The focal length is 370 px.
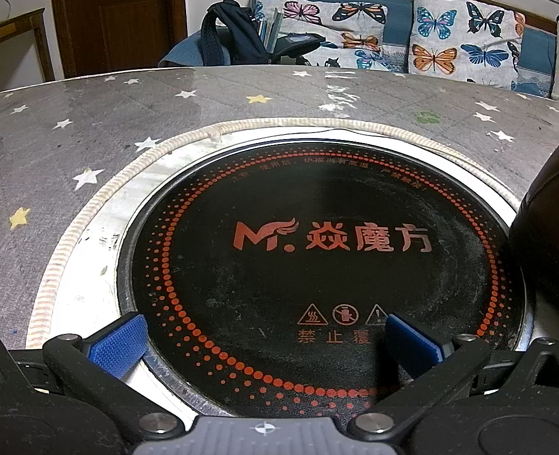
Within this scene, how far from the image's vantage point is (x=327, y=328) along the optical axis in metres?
0.159

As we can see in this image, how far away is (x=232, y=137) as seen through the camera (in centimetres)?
29.2

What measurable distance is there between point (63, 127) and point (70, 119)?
1.8cm

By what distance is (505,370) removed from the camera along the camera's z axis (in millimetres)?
83

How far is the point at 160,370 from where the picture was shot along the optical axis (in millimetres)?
139

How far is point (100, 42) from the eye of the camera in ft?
6.626

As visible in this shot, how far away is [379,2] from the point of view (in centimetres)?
147.5

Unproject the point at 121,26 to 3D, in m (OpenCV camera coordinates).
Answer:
(-0.987, -1.272, 1.936)

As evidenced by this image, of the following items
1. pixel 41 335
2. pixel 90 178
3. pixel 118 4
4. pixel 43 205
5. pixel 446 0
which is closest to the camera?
pixel 41 335

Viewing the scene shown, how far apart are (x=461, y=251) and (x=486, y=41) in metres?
1.752

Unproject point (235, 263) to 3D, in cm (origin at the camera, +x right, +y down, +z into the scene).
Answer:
(-2.2, 1.9, 18.8)

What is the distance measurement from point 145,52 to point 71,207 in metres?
2.234

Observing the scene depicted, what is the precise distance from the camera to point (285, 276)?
18.3 centimetres

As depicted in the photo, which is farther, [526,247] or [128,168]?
[128,168]

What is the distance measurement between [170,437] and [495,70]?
1909mm

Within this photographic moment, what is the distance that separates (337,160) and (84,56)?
2321 millimetres

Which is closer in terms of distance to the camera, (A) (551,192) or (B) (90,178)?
(A) (551,192)

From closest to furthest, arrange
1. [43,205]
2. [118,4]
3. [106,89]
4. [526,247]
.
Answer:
[526,247] < [43,205] < [106,89] < [118,4]

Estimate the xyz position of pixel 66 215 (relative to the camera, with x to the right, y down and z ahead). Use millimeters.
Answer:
(-139, -8, 213)

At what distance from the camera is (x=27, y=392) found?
0.182 ft

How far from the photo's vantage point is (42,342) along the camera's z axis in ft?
0.456

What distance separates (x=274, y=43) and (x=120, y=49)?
145.6 centimetres
